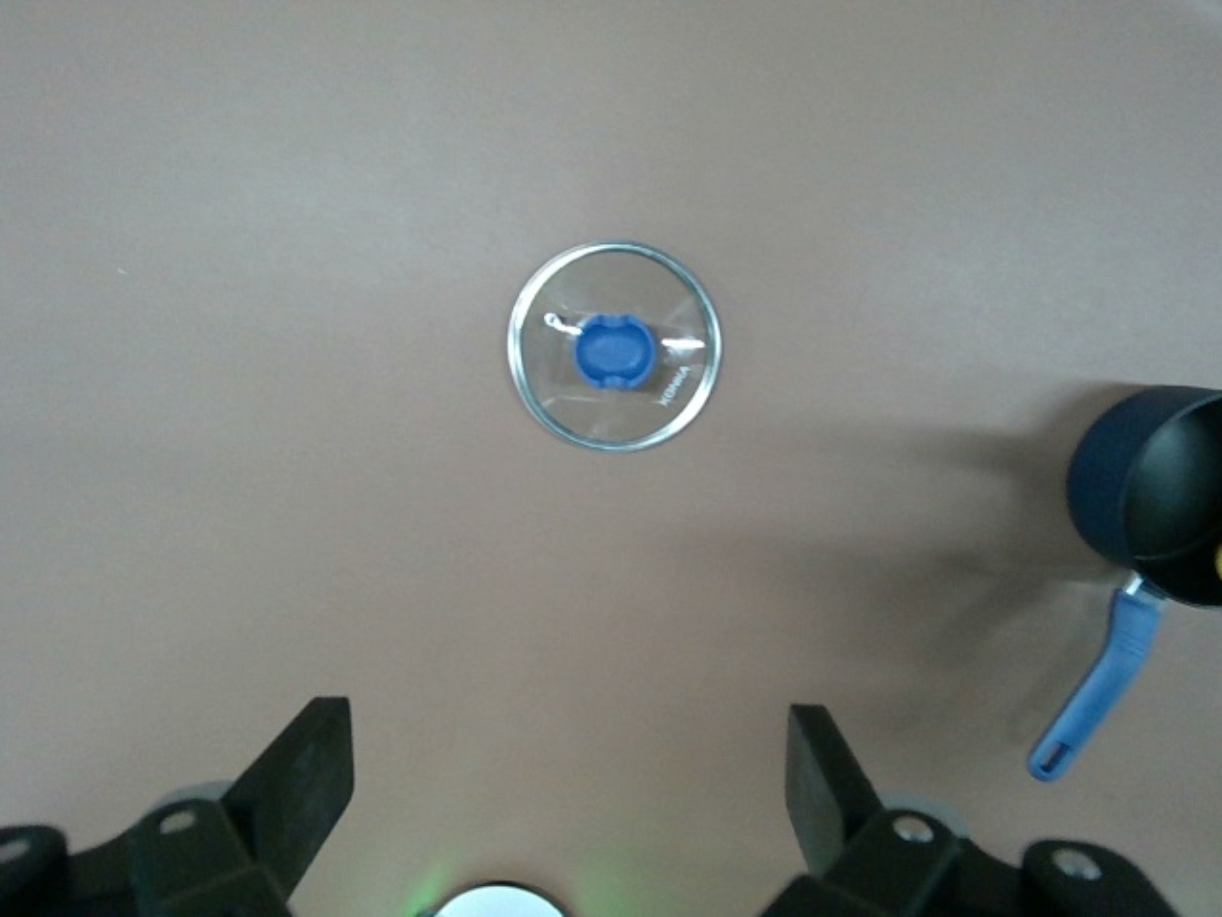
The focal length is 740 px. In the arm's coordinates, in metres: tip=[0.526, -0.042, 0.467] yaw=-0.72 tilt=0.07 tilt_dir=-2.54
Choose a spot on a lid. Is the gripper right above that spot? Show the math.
Lid: pixel (613, 325)
Spot straight below the gripper: (614, 453)
Error right in the picture ≈ 0.002 m
Error up in the picture ≈ 0.105 m
Picture right, in the arm's axes = (cos(yaw), sin(yaw)) = (cos(-0.72), sin(-0.72)) = (0.752, -0.659)
Picture up, in the arm's axes = (-sin(yaw), cos(yaw)) = (0.659, 0.752)
Move = error right * picture right + error up * picture up = 0.002 * (0.752, -0.659) + 0.105 * (0.659, 0.752) = (0.071, 0.078) m
Goal = tip + move = (0.526, -0.042) + (0.071, 0.078) = (0.597, 0.036) m
Length of the move = sqrt(0.071^2 + 0.078^2) = 0.105 m
Lined up (within 0.02 m)? 0.105 >= 0.02, so no
